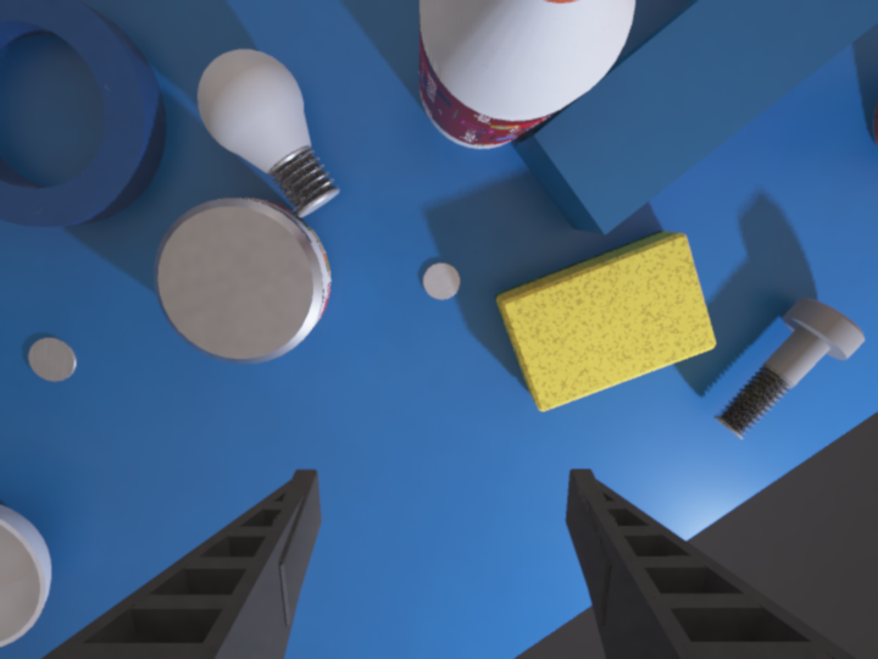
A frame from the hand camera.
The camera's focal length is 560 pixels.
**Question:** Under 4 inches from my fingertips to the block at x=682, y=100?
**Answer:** no

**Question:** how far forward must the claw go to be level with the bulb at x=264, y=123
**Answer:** ~16.3 centimetres

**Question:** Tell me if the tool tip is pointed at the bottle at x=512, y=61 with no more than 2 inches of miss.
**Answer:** no

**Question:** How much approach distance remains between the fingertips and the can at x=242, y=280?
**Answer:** ~16.4 centimetres

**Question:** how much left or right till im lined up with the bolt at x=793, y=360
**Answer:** right by 19.5 centimetres

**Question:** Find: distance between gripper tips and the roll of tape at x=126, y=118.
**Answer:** ~25.2 centimetres

